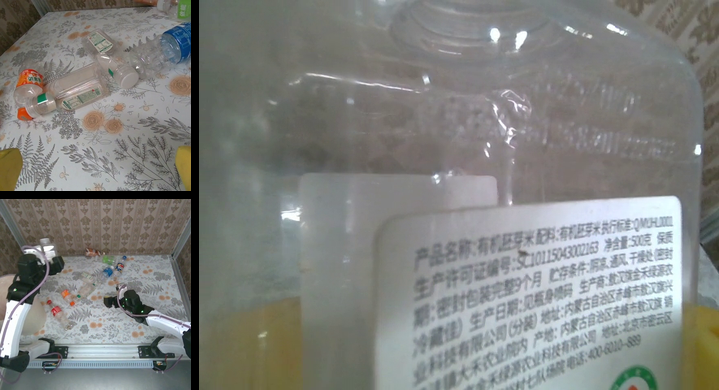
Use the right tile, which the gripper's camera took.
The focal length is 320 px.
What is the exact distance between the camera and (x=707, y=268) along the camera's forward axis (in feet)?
2.47

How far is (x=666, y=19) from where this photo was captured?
0.46 metres

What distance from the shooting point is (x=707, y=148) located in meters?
0.66
